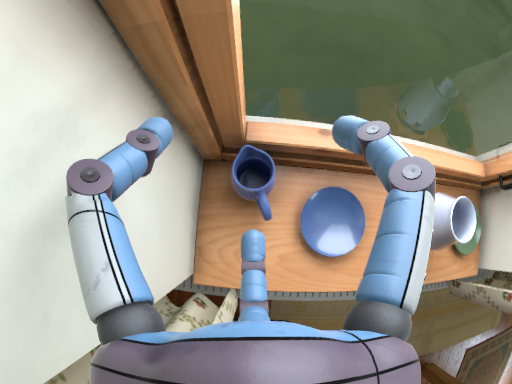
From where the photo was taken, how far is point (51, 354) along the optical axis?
0.068 meters

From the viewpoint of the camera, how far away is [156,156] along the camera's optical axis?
4.04 inches

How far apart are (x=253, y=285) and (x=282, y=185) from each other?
0.300 m

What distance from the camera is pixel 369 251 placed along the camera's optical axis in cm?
41.2

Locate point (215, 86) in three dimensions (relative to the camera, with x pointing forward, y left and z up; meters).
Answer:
(0.209, 0.040, 0.104)

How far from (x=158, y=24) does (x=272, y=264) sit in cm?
39.2

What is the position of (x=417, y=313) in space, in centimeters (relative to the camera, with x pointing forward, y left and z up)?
(109.0, -104.2, -78.4)

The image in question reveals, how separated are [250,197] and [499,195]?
2.113 feet

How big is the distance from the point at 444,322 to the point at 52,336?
77.39 inches

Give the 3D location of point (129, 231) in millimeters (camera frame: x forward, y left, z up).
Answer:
(176, 109, -34)

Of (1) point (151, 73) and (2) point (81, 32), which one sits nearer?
(2) point (81, 32)

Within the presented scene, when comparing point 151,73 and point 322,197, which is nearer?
point 151,73

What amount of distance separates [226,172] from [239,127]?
137 mm

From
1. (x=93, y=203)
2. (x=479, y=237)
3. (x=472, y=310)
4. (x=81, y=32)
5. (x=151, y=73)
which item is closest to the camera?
(x=93, y=203)

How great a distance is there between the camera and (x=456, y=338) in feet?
3.431

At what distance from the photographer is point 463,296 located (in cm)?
37.3

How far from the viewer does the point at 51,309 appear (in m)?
0.079

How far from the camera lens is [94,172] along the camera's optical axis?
0.065 meters

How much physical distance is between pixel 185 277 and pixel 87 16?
0.369 meters

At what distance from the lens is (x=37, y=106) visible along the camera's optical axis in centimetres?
6.8

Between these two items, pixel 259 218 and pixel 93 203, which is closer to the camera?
pixel 93 203

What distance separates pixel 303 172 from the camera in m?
0.432

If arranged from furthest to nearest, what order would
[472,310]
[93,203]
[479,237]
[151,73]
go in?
[472,310], [479,237], [151,73], [93,203]
